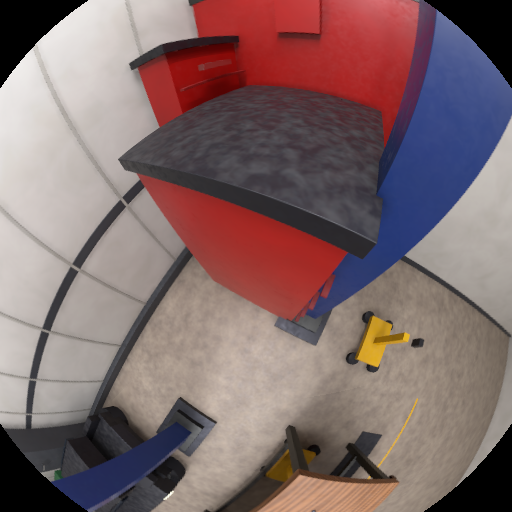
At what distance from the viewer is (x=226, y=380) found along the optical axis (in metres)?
1.436

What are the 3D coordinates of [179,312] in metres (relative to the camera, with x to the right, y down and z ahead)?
(-0.808, 0.597, 1.770)

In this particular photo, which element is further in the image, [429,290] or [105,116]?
[429,290]

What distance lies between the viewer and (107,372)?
131.5 centimetres

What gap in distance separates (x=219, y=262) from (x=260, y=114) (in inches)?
33.53

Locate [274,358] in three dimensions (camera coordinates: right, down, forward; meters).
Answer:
(0.171, 0.945, 1.514)

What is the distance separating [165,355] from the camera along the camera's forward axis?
155.7 centimetres

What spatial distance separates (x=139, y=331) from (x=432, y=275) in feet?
11.995

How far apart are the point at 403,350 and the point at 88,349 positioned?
3.195m

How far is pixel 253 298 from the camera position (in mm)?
1545

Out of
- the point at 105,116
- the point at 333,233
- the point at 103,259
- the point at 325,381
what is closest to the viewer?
the point at 333,233

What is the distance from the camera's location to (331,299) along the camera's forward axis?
98.3cm

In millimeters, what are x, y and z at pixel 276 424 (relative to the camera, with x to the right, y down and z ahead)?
(190, 1561, 1195)

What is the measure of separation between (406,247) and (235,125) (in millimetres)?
689

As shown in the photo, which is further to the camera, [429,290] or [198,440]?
[429,290]

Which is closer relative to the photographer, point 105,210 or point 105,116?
point 105,116

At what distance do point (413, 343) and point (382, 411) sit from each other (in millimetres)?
956

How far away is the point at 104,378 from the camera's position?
1275 millimetres

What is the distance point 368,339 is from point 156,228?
7.170 feet

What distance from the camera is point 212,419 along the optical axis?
1.232 metres

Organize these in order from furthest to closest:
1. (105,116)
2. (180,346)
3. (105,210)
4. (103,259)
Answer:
(180,346), (103,259), (105,210), (105,116)

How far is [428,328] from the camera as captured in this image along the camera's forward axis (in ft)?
4.590

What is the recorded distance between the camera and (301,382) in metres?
1.382
